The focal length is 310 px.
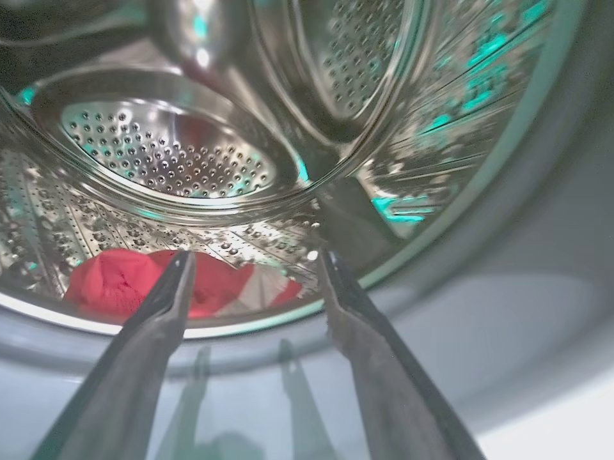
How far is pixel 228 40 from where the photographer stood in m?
0.348

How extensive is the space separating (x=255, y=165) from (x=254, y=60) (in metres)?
0.138

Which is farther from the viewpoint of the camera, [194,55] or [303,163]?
[303,163]

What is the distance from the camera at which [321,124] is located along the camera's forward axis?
0.407 m

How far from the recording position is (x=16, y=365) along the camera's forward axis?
0.138 meters

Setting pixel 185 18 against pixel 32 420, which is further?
pixel 185 18

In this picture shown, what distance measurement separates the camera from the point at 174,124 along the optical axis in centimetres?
39.5

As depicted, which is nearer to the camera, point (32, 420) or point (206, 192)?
point (32, 420)

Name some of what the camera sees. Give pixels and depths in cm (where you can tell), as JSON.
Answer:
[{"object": "drum", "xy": [164, 153], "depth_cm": 40.3}, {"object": "red garment", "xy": [113, 284]}]

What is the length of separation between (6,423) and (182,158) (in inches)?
13.66

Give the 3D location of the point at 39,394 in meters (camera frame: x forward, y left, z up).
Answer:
(0.137, 0.129, -0.081)

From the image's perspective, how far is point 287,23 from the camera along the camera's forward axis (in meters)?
0.336

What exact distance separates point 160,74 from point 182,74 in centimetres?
2.6

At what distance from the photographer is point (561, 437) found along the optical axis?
0.504 ft

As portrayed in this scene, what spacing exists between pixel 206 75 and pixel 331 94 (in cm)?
15.7

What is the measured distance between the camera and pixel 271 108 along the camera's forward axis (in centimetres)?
40.6

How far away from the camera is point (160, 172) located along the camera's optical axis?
0.408 m

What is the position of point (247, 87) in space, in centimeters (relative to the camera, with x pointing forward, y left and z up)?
(38.9, 7.4, 18.1)
